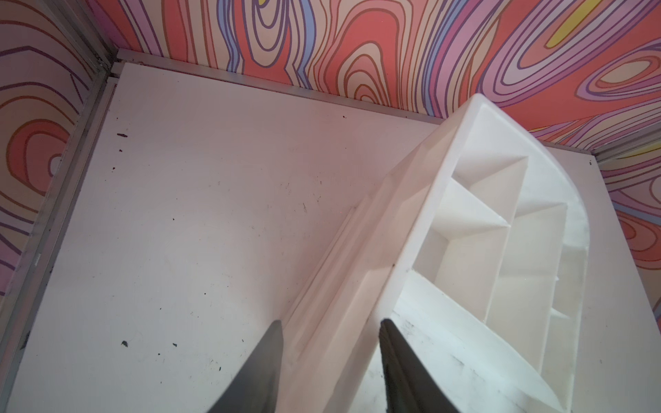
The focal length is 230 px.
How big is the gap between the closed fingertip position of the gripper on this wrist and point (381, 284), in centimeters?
2.8

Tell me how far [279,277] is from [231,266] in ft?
0.225

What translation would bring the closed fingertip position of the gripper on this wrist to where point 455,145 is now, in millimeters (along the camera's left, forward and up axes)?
(-75, 46, 83)

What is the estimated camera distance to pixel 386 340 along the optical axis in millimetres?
84

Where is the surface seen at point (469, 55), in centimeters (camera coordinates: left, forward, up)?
(-24.8, 41.8, 25.1)

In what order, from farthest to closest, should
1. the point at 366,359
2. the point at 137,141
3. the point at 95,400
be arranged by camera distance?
the point at 137,141
the point at 95,400
the point at 366,359

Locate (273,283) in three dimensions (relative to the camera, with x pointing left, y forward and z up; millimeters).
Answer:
(85, 338, -110)

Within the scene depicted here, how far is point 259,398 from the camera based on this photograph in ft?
0.214

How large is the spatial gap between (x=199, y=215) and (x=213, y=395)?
217 mm

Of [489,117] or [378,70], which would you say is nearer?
[489,117]

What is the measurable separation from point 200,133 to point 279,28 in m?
0.205

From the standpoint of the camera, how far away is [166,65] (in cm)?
41.0

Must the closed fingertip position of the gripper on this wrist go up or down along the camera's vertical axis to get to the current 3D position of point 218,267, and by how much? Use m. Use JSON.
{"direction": "down", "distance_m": 0.035}

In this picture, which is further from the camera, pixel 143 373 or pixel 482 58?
pixel 482 58

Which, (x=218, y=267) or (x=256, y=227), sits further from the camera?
(x=256, y=227)

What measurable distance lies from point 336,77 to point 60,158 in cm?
46.1

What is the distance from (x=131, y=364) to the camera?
273 millimetres

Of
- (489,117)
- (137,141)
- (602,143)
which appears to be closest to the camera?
(489,117)

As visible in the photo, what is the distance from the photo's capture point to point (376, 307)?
0.317 feet

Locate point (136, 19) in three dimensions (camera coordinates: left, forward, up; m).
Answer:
(0.308, 0.363, 0.270)

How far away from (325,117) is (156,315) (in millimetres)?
389

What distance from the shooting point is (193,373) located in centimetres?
28.5

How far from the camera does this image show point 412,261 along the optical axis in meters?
0.106

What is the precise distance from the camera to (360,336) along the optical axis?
0.092 meters

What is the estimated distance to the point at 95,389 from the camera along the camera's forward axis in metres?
0.260

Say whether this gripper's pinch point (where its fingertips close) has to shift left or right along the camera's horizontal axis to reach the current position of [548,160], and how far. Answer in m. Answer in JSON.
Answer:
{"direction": "right", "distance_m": 0.172}

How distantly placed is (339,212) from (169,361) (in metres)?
0.292
